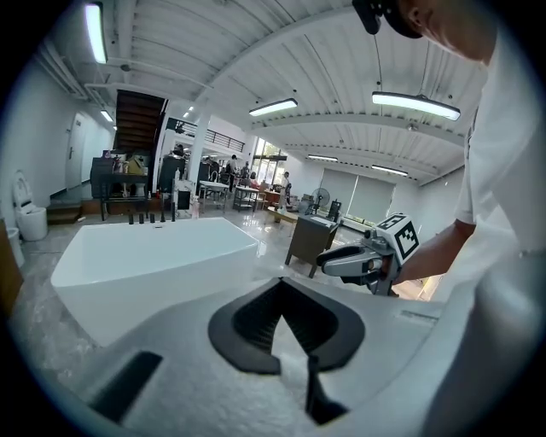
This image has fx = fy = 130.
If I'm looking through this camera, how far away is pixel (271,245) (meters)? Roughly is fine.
It's 2.48 meters away.

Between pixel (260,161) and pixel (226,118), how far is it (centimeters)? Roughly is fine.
Estimated: 265 centimeters.

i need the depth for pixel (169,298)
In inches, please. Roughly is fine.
Around 24 inches.

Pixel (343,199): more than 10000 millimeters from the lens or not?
No.

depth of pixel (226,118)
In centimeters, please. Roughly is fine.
Close to 308 centimeters.

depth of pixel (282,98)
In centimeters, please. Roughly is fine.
About 211 centimeters.

